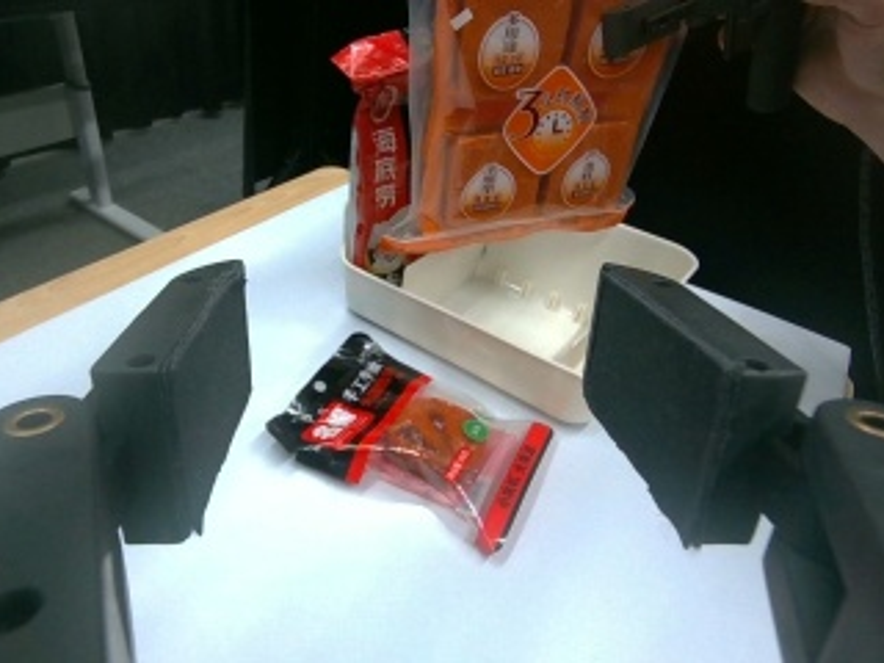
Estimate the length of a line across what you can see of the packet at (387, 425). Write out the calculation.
Physical size ≈ 15.2 cm
Endpoints: (308, 386), (523, 493)
Size in the image = √((523 - 308)² + (493 - 386)²) = 240 px
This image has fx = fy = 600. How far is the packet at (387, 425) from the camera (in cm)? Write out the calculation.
Depth = focal length · physical size / size in the image = 600 · 15.2 / 240 = 38.0 cm
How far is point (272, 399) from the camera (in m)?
0.406
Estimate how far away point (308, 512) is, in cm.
33.8
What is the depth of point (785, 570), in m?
0.066
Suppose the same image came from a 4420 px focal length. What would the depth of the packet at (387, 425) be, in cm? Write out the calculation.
Depth = focal length · physical size / size in the image = 4420 · 15.2 / 240 = 279.9 cm
